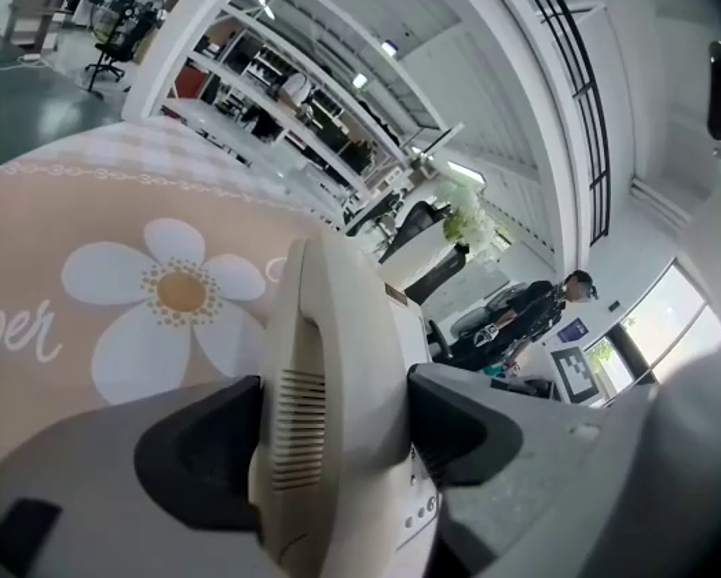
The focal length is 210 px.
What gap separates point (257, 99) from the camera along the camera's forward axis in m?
1.018

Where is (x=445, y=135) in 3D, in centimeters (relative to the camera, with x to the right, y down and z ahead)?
(68.7, -116.4, 132.4)

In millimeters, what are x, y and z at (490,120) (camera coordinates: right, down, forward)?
(1757, -2112, 1997)

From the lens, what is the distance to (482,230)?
0.299 meters

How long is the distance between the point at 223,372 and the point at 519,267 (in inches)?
167.85

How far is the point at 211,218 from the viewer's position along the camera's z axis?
0.659 ft

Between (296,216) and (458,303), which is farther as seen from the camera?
(458,303)

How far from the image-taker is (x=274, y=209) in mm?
324

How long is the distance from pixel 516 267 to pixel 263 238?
4180mm

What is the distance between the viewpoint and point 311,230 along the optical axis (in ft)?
1.264

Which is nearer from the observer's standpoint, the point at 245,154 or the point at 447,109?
the point at 245,154

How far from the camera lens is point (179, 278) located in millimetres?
138

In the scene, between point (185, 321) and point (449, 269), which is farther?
point (449, 269)

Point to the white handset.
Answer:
(311,372)

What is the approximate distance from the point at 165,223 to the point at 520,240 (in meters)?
4.678

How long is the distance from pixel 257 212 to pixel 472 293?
12.119 ft

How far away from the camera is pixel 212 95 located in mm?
1317

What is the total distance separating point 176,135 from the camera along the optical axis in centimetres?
21.5
